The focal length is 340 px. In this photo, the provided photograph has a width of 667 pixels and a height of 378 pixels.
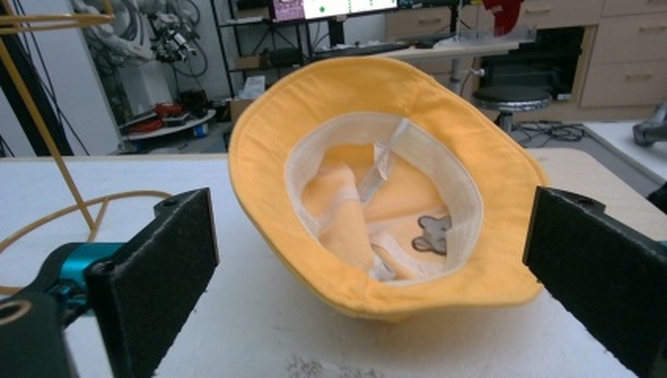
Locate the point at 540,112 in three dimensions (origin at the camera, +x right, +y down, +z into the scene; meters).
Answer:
(1.457, -0.534, 2.397)

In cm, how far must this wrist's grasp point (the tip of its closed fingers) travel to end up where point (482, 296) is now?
8.1

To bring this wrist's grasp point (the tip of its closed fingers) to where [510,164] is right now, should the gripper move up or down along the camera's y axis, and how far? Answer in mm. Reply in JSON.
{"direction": "up", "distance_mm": 24}

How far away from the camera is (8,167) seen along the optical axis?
53.1 cm

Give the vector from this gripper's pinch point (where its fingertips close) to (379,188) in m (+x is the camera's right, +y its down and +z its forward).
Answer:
(0.033, -0.007, 0.201)

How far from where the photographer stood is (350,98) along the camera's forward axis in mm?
277

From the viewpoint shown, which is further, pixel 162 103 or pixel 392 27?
pixel 162 103

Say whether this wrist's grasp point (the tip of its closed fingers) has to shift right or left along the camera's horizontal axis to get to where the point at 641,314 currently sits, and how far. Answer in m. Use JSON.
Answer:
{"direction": "right", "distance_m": 0.051}

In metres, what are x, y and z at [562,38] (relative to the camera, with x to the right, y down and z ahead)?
(1.499, -0.982, 2.224)

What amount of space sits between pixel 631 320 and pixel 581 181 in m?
0.367

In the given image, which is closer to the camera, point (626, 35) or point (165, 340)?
point (165, 340)

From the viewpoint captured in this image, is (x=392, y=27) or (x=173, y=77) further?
(x=173, y=77)

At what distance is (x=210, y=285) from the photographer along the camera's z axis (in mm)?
243

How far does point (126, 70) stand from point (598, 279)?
10.331 ft

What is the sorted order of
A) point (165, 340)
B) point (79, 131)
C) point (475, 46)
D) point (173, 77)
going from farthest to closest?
point (173, 77) > point (79, 131) > point (475, 46) > point (165, 340)

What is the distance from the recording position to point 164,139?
2.850 meters

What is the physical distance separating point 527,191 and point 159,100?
3125mm

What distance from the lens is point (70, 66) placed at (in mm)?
1893

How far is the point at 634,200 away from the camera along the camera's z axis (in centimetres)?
32.4

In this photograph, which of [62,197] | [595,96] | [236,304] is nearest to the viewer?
[236,304]

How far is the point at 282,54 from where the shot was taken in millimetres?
2927

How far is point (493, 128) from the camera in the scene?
0.918 ft

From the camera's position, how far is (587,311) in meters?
0.078

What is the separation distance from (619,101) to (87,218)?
2928 mm

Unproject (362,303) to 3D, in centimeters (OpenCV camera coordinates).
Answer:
(1.2, 4.8, 14.3)

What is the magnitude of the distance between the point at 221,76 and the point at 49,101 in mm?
2081

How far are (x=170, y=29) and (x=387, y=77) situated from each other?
3.011 metres
